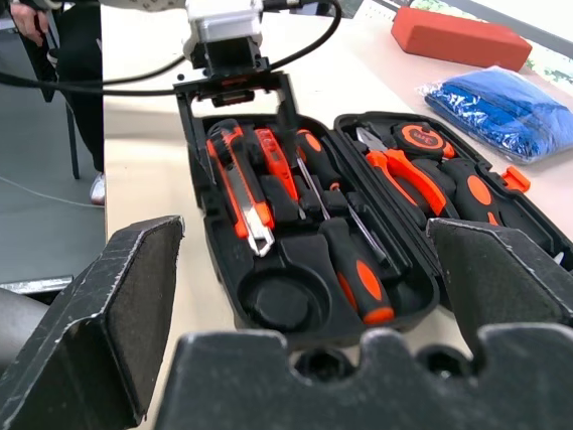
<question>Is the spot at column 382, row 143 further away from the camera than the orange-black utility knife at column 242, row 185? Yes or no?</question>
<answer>yes</answer>
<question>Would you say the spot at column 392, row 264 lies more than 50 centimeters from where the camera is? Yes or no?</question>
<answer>no</answer>
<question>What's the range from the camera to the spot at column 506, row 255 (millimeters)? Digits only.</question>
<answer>70</answer>
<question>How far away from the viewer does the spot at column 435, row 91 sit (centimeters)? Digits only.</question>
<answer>53.6</answer>
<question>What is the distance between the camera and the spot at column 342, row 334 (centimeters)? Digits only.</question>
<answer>22.8</answer>
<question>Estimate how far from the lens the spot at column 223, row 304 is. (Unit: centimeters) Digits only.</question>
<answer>25.5</answer>
